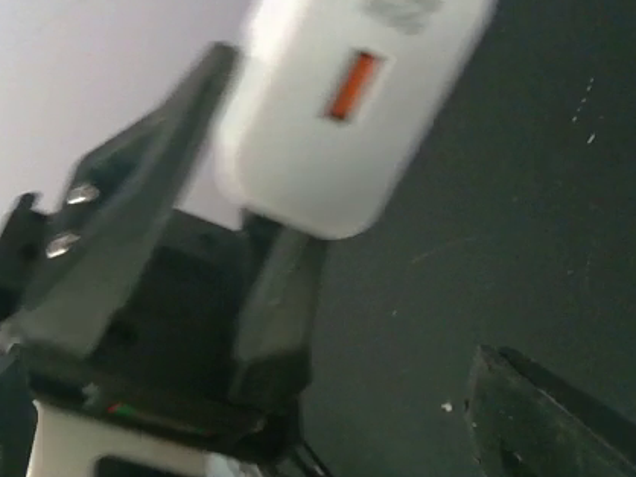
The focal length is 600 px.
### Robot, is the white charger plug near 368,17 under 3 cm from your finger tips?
nope

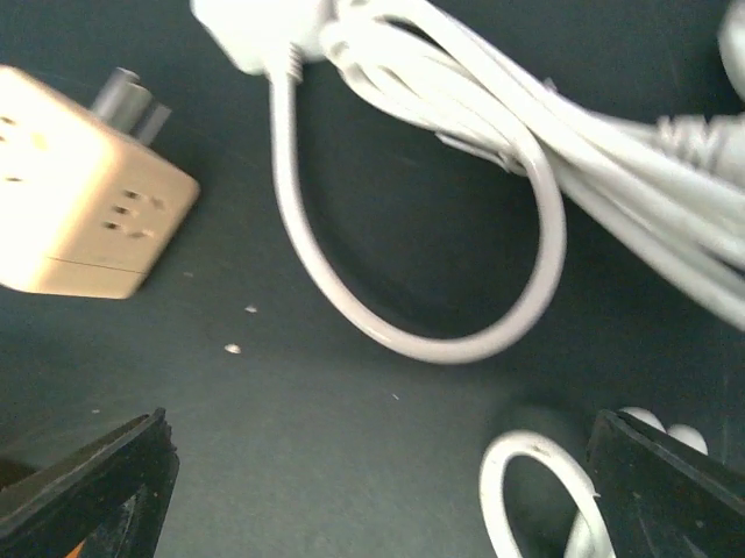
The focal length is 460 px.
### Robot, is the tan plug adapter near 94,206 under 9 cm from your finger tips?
nope

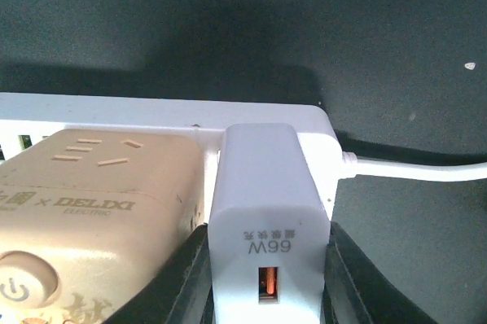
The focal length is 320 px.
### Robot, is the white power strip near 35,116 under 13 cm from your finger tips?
yep

